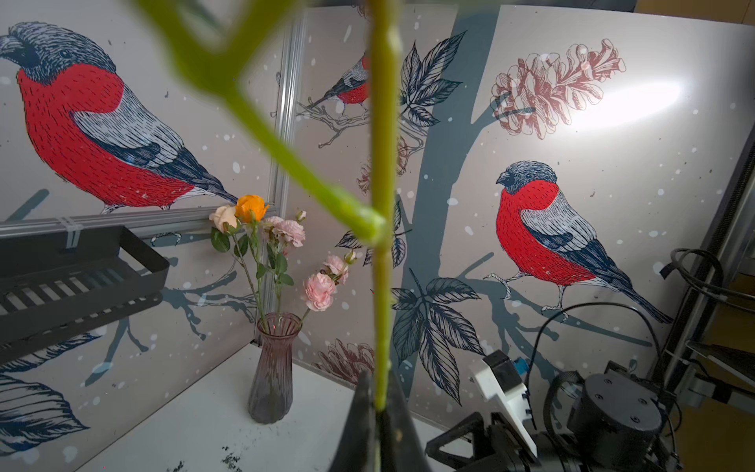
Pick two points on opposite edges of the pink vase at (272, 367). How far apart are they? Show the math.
True size ≈ 7.8 cm
Edges: (257, 366), (292, 370)
Size in pixels = √((292 - 257)² + (370 - 366)²) = 35 px
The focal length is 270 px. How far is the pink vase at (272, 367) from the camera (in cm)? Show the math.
Distance from the camera = focal length · true size / size in pixels = 270 · 7.8 / 35 = 60.2 cm
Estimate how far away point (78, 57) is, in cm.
37.9
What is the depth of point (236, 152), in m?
0.661
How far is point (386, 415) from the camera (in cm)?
7.2
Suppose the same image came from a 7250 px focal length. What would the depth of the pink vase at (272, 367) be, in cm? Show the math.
Distance from the camera = focal length · true size / size in pixels = 7250 · 7.8 / 35 = 1615.7 cm
